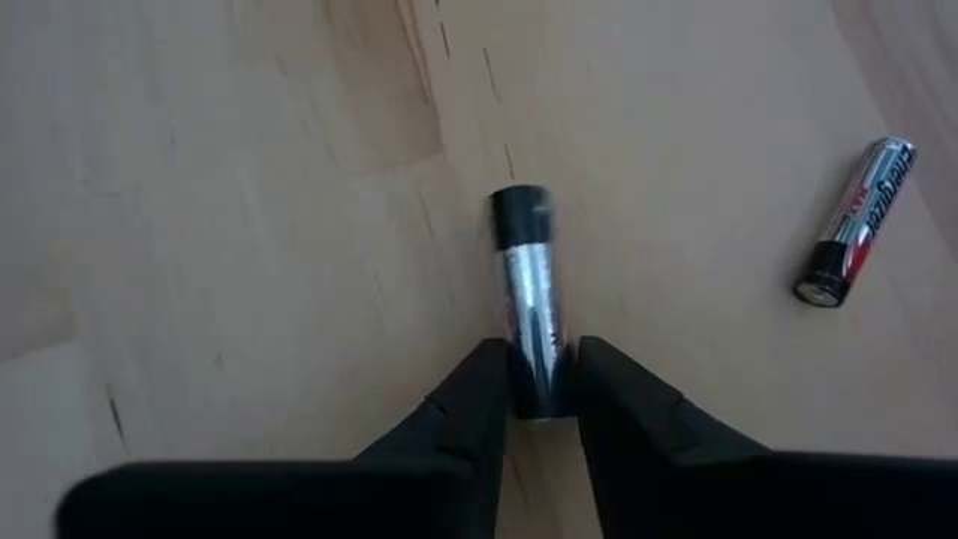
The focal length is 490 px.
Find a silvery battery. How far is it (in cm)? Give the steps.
Location: (541, 358)
Opposite edges: (521, 185), (546, 418)
Size in pixels = sqrt((546 - 521)^2 + (418 - 185)^2) = 234 px
Physical size: about 4.3 cm
Depth = focal length * physical size / size in pixels = 490 * 4.3 / 234 = 9.0 cm
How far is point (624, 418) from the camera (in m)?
0.071
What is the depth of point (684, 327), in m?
0.106
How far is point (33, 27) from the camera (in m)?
0.113
